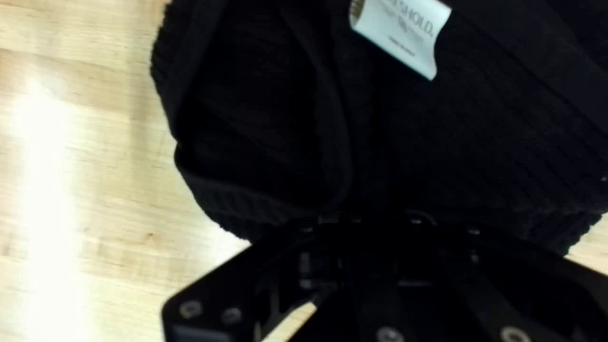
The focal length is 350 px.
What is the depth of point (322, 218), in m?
0.129
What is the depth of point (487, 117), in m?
0.156
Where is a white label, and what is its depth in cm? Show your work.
Pixel: (402, 24)
Edges: (350, 20), (435, 40)
Span in the image = √((435 - 350)² + (40 - 20)²) = 87 px
Actual span ≈ 3.9 cm
Depth = focal length × actual span / span in the image = 350 × 3.9 / 87 = 15.7 cm
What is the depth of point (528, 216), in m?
0.159
